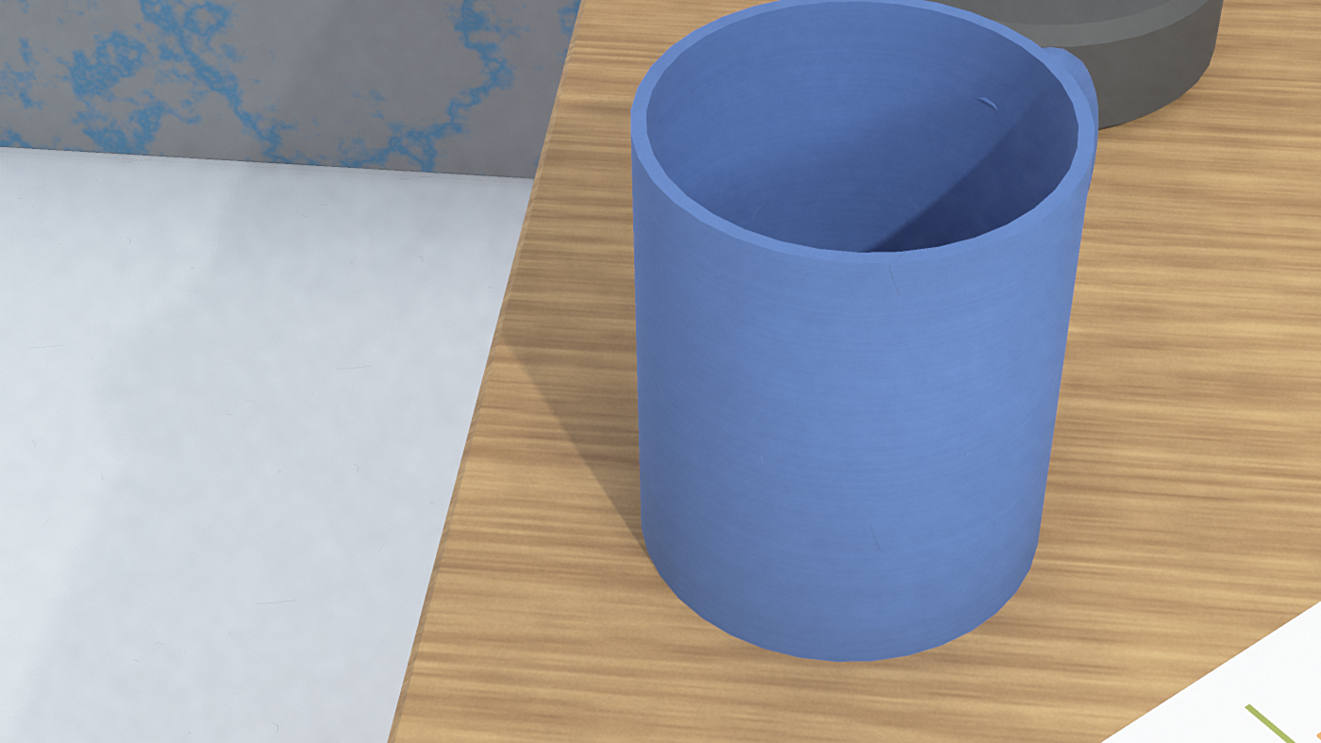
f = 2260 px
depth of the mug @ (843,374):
41 centimeters
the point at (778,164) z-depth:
48 centimeters
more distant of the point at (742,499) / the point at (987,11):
the point at (987,11)
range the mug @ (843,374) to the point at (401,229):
135 centimeters
